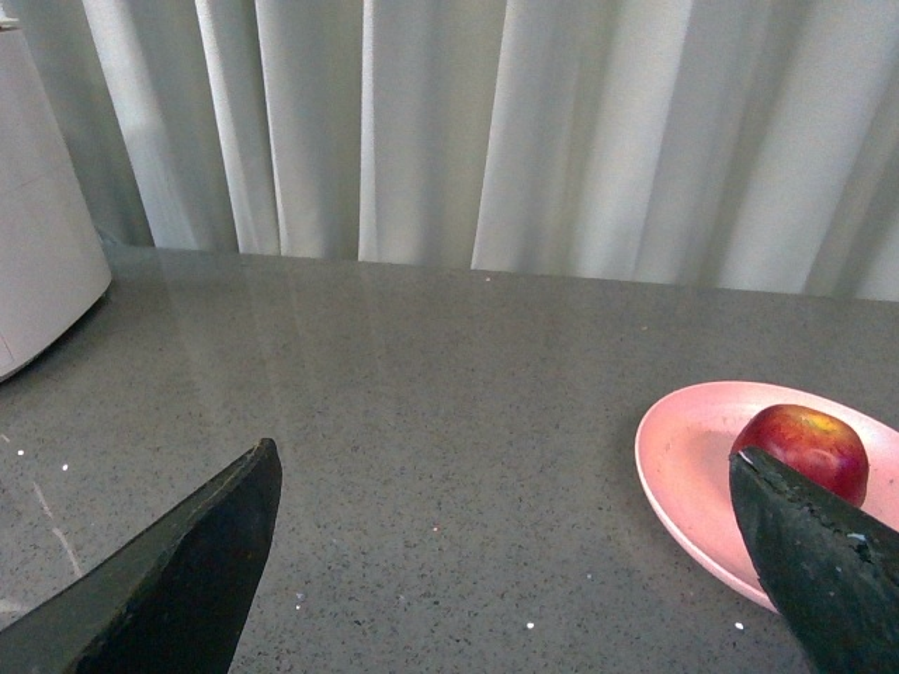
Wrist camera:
(1) how far sideways is the apple at x=819, y=445 from the tool tip
I need it in mm. Answer in JSON. Positive means right.
Solution: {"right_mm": 229}
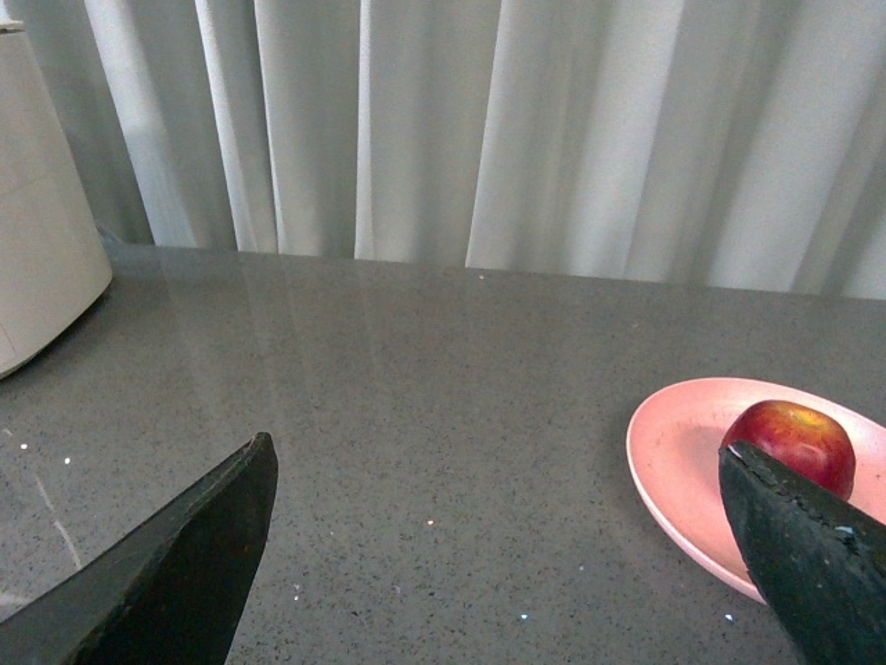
(2) how far sideways is the apple at x=795, y=432 from the tool tip
I need it in mm. Answer in JSON. Count right as positive.
Solution: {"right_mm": 224}
